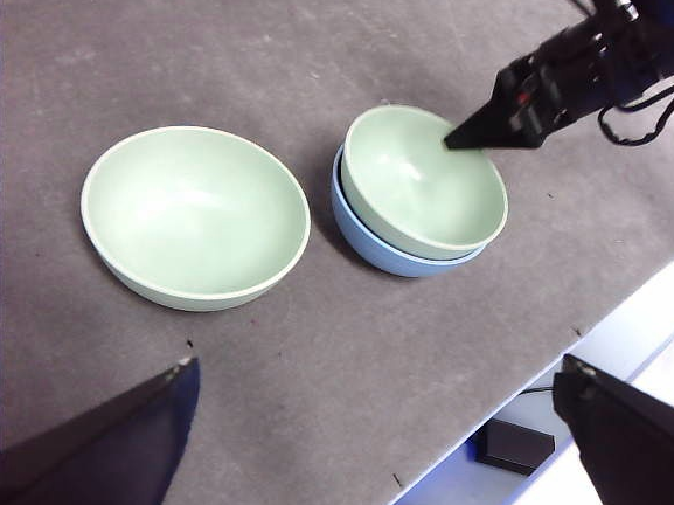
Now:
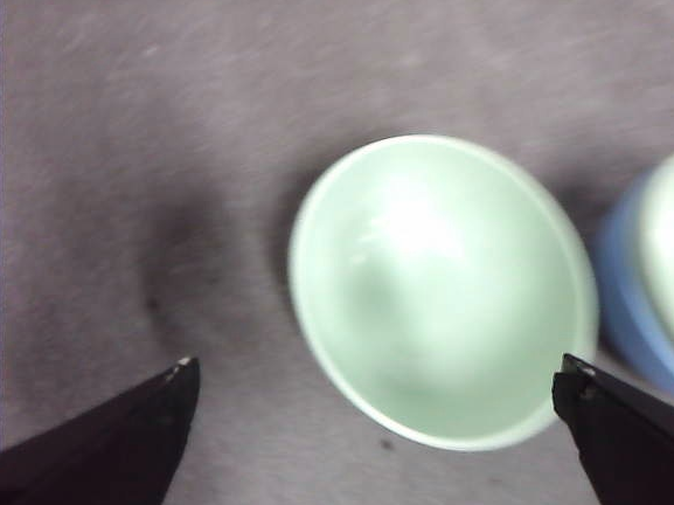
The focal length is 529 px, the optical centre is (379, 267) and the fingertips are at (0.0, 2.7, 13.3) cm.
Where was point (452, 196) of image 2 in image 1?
[207, 169]
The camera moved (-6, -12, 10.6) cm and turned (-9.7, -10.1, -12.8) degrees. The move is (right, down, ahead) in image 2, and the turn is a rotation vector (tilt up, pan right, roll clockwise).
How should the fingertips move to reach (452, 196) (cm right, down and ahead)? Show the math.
Same point in image 1: (207, 169)
Lens distortion: small
Without the rotation = (207, 169) rotated by (9.7, 10.1, 12.8) degrees = (335, 52)
Parallax in y = 52 - 196 = -144 px
Pixels from centre = 52 - 267 = -215 px
Depth = (focal length * move down - pixels from centre * move ahead) / parallax = (529 * (-12) - (-215) * 10.6) / (-144) = (-6348 - (-2279)) / (-144) = -4069 / (-144) = 28.3 cm
Right of the camera = (x - centre x) * depth / focal length = (452 - 379) * 28.3 / 529 = 3.9 cm
Down from the camera = (y - centre y) * depth / focal length = (196 - 267) * 28.3 / 529 = -3.8 cm
Offset = (right, down, depth) - fingertips = (3.9, -3.8, 28.3) - (0.0, 2.7, 13.3) = (3.9, -6.5, 15.0) cm
If I closed now, would that point be between the fingertips? no
